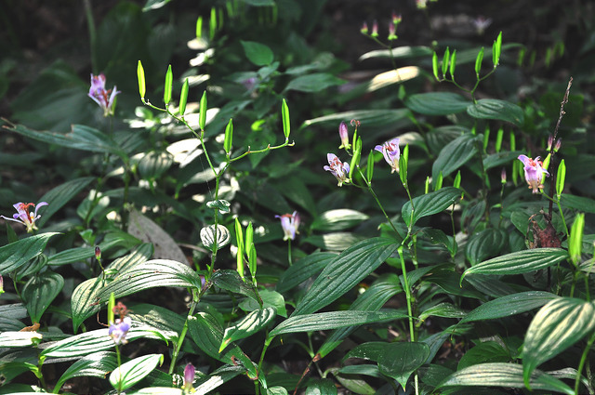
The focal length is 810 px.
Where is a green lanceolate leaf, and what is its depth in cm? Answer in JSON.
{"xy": [333, 321], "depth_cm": 52.1}
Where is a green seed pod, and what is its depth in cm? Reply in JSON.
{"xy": [168, 85], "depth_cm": 54.4}
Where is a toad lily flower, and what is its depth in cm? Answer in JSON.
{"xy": [102, 94], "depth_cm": 66.9}
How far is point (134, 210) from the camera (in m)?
0.704
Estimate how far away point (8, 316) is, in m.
0.557
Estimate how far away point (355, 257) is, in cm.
55.5
